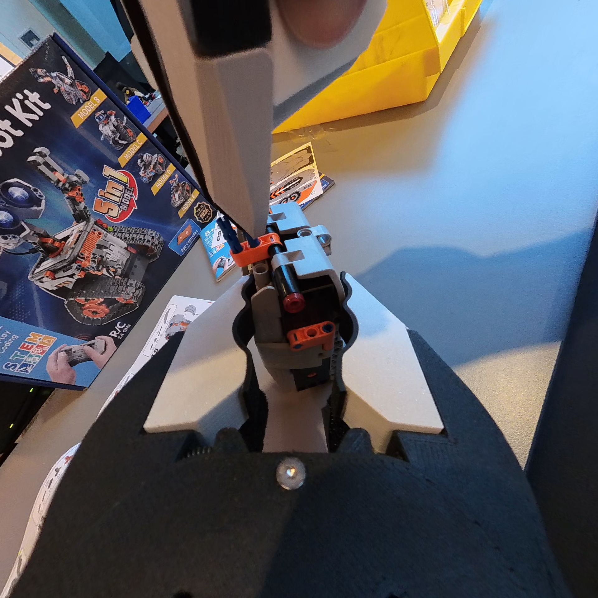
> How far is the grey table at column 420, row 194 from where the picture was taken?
0.228 metres
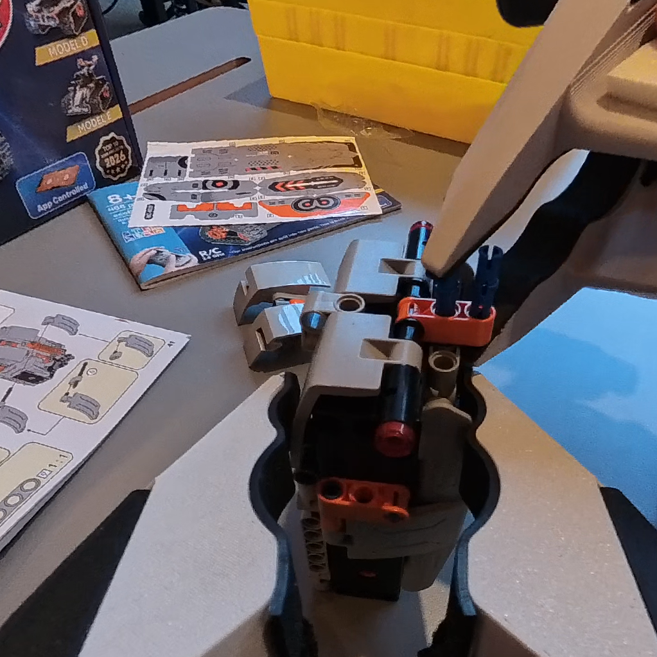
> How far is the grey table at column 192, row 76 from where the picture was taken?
0.607 metres
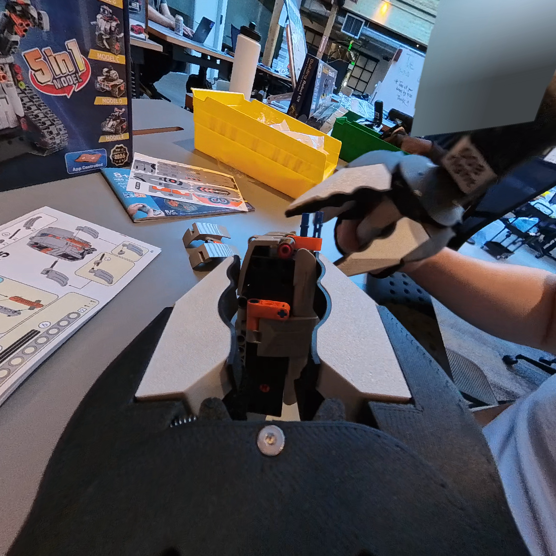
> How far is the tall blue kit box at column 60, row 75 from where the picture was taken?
0.232 metres
